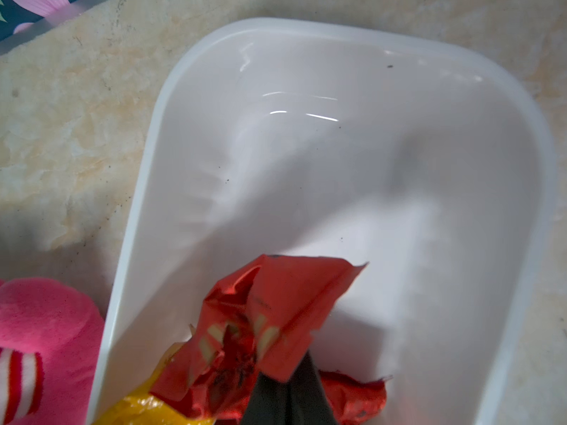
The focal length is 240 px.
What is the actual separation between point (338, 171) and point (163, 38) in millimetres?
167

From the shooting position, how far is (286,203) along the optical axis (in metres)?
0.162

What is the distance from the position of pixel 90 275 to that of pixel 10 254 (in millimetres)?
88

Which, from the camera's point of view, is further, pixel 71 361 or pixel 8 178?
pixel 8 178

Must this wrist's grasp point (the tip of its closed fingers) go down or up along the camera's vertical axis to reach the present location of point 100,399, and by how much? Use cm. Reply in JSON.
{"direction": "down", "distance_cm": 3.4}

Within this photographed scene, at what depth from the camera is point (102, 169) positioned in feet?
0.623

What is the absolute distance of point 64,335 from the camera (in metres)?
0.147

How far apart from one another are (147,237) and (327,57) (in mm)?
115

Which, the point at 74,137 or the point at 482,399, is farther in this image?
the point at 74,137

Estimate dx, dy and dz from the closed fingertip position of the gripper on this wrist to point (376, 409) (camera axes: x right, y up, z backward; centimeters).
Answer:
(5.6, -5.6, -4.4)

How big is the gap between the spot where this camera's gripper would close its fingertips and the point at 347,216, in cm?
8.9

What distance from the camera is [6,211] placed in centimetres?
20.6

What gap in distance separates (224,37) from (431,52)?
83 millimetres

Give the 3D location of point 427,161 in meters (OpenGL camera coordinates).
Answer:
(0.087, 0.029, -0.147)

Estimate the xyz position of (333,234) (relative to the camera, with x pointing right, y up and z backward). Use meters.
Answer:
(0.033, -0.013, -0.158)

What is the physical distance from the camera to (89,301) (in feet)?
0.551

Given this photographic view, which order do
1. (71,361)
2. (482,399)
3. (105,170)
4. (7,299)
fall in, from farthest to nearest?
(105,170) > (71,361) > (7,299) > (482,399)

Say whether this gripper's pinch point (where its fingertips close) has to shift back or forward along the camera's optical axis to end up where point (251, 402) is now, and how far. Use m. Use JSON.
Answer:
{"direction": "back", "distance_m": 0.034}

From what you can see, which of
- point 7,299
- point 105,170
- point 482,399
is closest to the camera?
point 482,399

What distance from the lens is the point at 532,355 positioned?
0.476ft

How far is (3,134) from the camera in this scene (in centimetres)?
20.6

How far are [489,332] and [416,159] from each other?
8.9cm

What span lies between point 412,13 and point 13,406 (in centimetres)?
32.4

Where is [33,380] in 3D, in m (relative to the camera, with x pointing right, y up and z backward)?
(-0.147, -0.092, -0.136)

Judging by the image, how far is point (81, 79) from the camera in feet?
0.631

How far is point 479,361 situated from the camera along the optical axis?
10.2 centimetres

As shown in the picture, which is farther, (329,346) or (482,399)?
(329,346)
